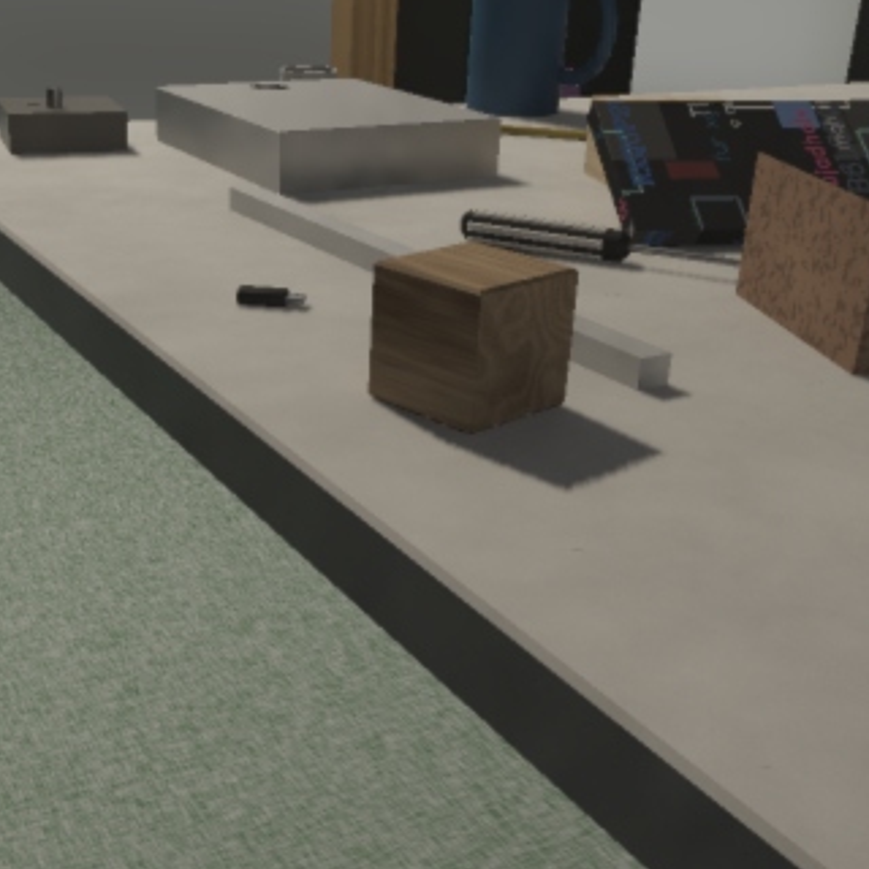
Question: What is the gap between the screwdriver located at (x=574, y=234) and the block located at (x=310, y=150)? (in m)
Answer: 0.115 m

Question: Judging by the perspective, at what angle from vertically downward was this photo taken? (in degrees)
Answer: 69 degrees

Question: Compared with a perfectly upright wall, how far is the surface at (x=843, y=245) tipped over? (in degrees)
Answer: 0 degrees

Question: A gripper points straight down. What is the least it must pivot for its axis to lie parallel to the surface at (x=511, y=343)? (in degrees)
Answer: 0 degrees

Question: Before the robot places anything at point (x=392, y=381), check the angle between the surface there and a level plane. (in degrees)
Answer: 90 degrees

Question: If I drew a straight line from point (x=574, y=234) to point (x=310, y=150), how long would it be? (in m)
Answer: 0.171 m

